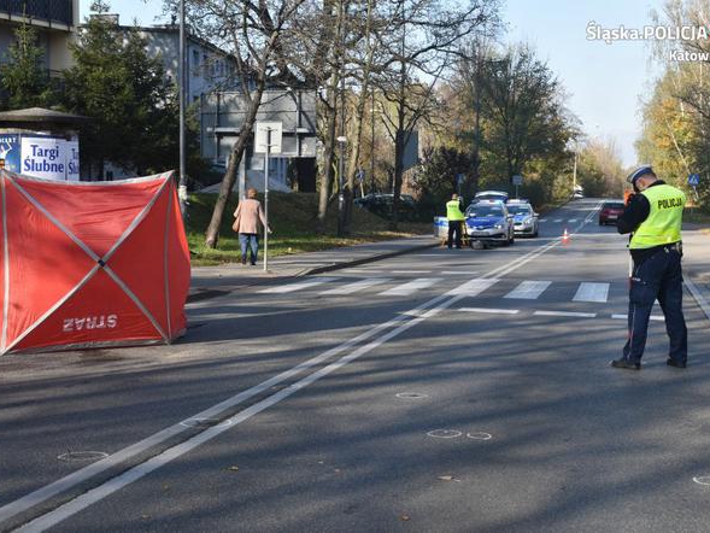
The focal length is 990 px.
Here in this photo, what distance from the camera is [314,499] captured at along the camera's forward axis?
203 inches

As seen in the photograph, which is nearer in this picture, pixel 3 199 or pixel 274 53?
pixel 3 199

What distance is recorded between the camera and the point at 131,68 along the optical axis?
35113 mm

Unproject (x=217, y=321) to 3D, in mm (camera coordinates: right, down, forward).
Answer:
(-1847, 737, 13240)

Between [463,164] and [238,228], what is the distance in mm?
35462

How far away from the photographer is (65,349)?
10522 mm

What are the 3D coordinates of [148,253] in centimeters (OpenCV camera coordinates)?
(-230, -14, 1101)

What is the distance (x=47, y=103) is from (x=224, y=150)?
25.4 feet

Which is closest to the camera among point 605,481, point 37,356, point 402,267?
point 605,481

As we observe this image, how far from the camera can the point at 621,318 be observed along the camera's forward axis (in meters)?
13.6

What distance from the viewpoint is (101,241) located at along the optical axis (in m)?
10.6

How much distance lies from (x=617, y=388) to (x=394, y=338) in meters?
3.40

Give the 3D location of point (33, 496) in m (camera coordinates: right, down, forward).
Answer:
(-1.69, 1.21, 5.17)

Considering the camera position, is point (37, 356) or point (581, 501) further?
point (37, 356)

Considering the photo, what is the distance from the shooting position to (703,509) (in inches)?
201

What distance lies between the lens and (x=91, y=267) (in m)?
10.5

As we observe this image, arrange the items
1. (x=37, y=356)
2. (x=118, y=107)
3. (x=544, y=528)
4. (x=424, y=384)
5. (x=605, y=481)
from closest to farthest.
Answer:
1. (x=544, y=528)
2. (x=605, y=481)
3. (x=424, y=384)
4. (x=37, y=356)
5. (x=118, y=107)

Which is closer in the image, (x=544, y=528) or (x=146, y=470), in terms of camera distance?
(x=544, y=528)

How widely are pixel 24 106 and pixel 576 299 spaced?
2265 centimetres

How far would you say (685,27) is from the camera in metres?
58.7

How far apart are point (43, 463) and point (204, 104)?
2414cm

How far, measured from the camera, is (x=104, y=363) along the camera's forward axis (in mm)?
9721

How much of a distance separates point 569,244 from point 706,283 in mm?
16930
